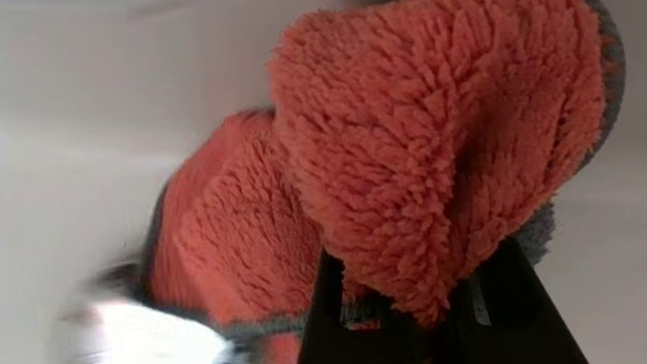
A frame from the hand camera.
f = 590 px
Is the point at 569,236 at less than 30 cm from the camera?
Yes
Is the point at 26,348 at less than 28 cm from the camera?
Yes
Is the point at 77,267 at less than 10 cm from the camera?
No
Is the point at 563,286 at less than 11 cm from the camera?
No
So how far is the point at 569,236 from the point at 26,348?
It's about 191 mm.
